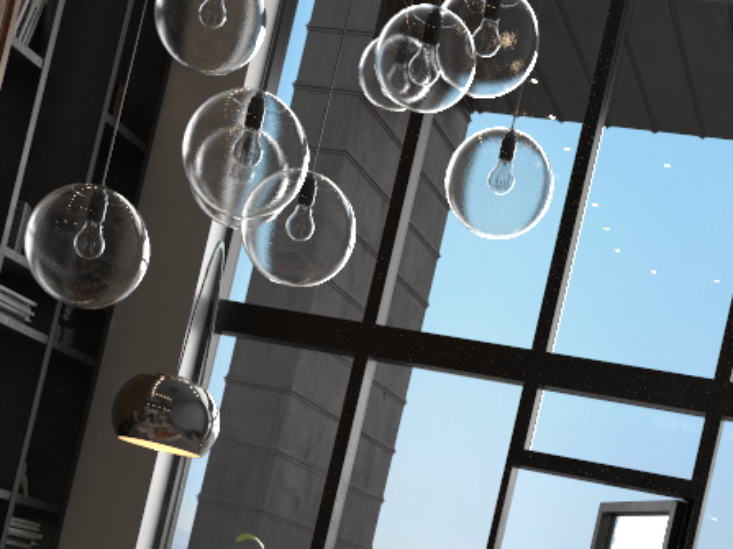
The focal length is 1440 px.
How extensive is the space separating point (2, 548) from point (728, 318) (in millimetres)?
3484

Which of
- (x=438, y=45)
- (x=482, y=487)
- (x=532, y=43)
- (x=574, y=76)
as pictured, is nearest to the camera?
(x=438, y=45)

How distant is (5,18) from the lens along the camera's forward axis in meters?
6.09

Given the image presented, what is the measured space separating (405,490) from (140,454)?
52.0 inches

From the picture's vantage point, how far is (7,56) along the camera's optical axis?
6086mm

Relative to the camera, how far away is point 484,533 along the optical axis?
6.65 m

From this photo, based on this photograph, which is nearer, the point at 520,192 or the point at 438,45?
the point at 438,45

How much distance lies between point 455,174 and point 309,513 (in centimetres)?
402

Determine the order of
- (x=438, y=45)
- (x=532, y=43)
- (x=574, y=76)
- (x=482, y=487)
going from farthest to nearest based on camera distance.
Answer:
(x=574, y=76), (x=482, y=487), (x=532, y=43), (x=438, y=45)

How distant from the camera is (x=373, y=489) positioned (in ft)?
22.6

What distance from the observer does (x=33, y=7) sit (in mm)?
6612

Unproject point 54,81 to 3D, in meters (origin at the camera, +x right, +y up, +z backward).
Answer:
(-1.47, 0.88, -7.21)

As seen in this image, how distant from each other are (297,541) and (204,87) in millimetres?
2299

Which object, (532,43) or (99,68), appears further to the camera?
(99,68)

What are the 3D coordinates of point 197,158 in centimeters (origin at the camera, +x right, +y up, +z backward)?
(-31, 20, -276)

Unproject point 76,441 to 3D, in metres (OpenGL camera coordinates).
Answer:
(-1.43, -0.82, -7.14)

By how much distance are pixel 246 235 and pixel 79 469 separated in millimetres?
4380

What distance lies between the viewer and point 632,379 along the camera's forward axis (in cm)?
654

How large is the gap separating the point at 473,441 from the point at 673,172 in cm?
155

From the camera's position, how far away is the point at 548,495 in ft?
79.7

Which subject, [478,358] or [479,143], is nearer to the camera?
[479,143]

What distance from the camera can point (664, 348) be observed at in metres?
6.64

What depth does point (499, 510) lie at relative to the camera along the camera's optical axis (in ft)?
21.5
